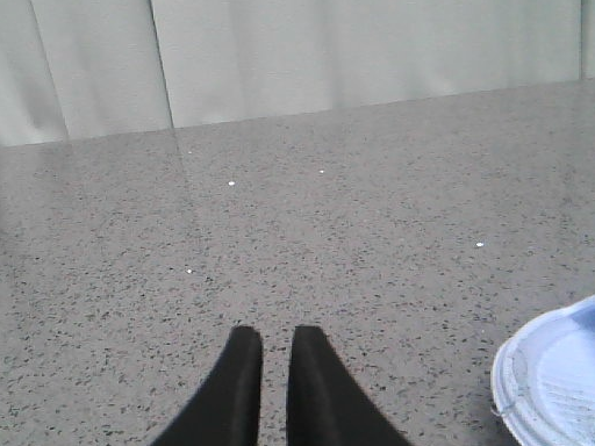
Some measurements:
> Compute the depth of the point at [352, 105] in camera coordinates. Say it as you would aloud.
Sixty-four centimetres.
> Between the point at [394, 297] and the point at [352, 105], what's the distance? Say it as you would aloud.
Thirty-nine centimetres.
> i need the depth for the point at [394, 297]
Say it as you would aloud.
Twenty-nine centimetres.
